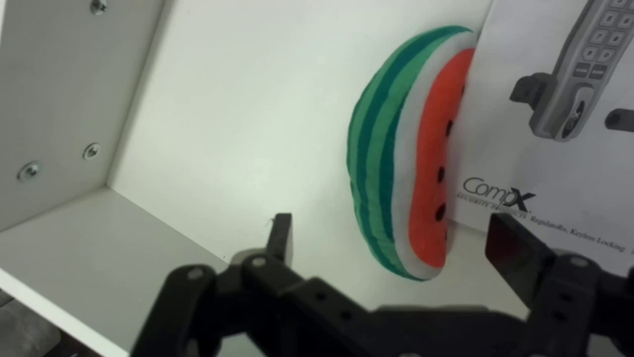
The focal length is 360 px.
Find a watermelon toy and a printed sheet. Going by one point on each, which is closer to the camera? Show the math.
Watermelon toy: pixel (396, 158), depth: about 15.3 cm
Printed sheet: pixel (549, 164), depth: about 18.9 cm
Depths: 15.3 < 18.9
Closer to the camera: watermelon toy
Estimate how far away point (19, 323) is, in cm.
131.0
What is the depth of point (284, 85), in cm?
21.2
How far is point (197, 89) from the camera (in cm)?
22.6
